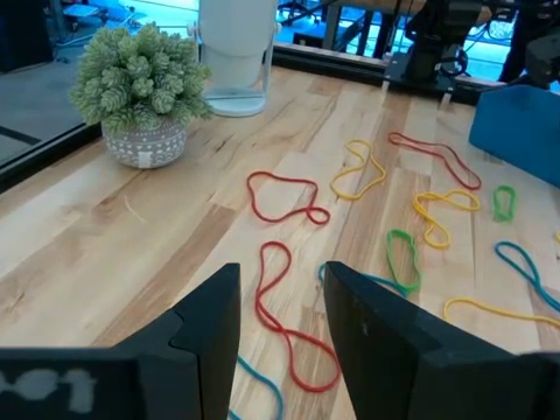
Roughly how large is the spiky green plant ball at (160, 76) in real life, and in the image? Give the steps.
Actual span ≈ 13.5 cm
Edge pixels: (76, 83), (209, 73)
Apparent span = √((209 − 76)² + (83 − 73)²) = 133 px
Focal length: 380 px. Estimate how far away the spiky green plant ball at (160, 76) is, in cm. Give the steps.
Depth = focal length × actual span ÷ apparent span = 380 × 13.5 ÷ 133 = 38.6 cm
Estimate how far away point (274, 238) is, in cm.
35.2
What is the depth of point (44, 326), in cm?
26.4
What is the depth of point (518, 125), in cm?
47.8
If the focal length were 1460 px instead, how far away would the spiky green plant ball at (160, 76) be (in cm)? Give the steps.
Depth = focal length × actual span ÷ apparent span = 1460 × 13.5 ÷ 133 = 148.2 cm
